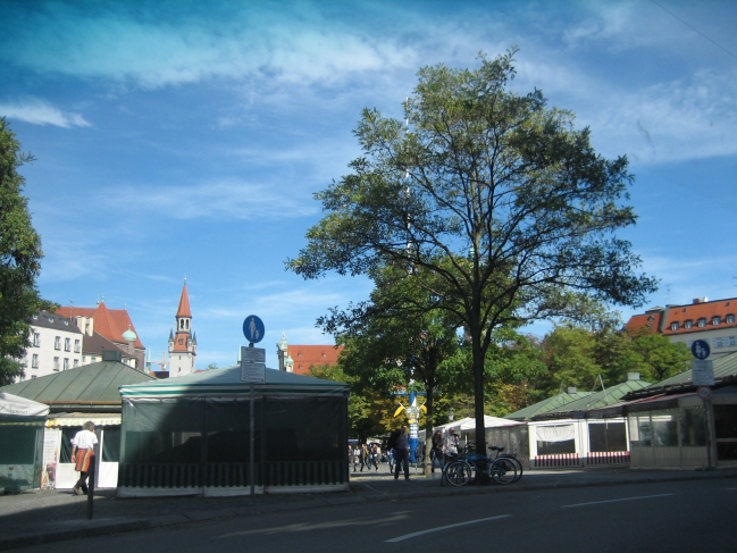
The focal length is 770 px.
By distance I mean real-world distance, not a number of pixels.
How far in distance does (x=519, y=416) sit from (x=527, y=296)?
2859 cm

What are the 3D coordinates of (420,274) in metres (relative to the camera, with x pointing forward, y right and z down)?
(22.94, 1.55, -0.07)

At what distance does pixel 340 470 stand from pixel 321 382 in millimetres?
2097

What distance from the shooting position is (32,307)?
28275 millimetres

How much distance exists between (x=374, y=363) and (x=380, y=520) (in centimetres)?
1801

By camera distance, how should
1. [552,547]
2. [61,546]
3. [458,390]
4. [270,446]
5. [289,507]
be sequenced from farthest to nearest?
[458,390] → [270,446] → [289,507] → [61,546] → [552,547]

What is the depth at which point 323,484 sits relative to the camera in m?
17.8

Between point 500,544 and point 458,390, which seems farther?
point 458,390

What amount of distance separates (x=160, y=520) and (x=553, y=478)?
510 inches

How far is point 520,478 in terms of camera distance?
20747 mm

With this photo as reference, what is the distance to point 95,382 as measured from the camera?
2465cm

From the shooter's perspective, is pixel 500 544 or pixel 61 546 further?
pixel 61 546

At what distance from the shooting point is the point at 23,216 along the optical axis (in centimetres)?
2176

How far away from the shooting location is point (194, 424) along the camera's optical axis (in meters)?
17.6

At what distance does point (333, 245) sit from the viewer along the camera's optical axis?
21313mm

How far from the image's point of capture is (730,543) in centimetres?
864

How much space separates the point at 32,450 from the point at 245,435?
6879 mm

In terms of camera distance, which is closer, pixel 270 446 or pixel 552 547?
pixel 552 547

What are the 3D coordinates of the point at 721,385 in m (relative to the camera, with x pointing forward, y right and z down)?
(26.46, 12.08, 3.73)

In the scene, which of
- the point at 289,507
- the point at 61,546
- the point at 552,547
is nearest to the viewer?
the point at 552,547

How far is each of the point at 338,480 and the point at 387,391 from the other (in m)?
13.7

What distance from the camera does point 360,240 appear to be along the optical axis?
20.9 metres

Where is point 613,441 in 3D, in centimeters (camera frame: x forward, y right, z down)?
(3509, 1112, 746)
